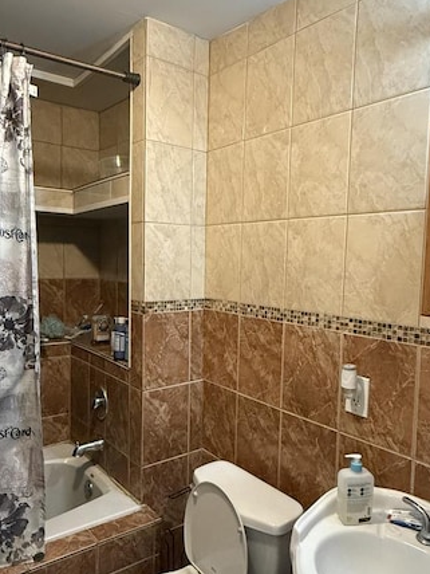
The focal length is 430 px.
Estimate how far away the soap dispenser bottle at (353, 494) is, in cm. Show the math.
Edge pixels: (355, 453), (355, 525)
Actual size ≈ 18.0 cm
Apparent size = 525 - 453 = 72 px
Distance from the camera = focal length · actual size / apparent size = 430 · 18.0 / 72 = 107.5 cm
